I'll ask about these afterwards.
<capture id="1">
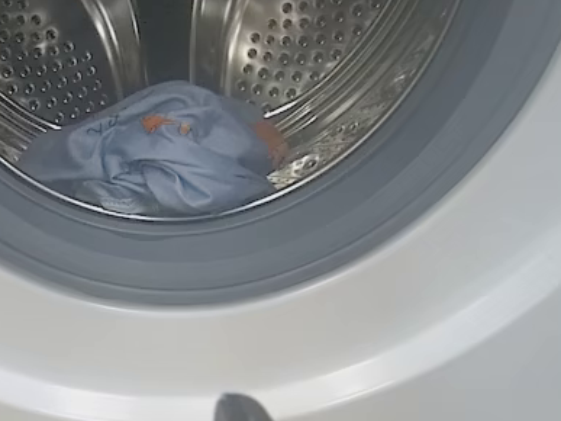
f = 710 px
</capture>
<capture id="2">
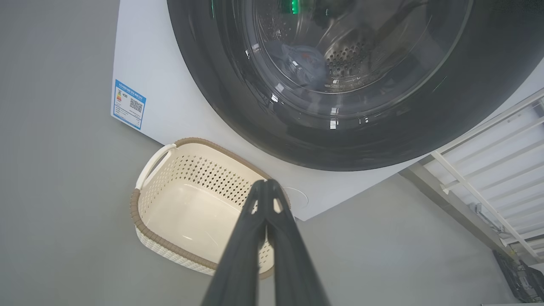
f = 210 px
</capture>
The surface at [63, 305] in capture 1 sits 0.370 m from the camera.
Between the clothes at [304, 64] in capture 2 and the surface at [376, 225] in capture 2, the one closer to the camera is the clothes at [304, 64] in capture 2.
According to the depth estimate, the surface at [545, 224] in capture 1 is 0.390 m from the camera.
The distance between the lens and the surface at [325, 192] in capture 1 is 0.400 m.
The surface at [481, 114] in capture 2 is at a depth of 0.269 m.
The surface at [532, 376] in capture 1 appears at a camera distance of 0.426 m.
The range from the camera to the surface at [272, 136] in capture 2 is 0.376 m.
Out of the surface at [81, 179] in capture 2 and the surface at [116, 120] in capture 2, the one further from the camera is the surface at [116, 120] in capture 2.
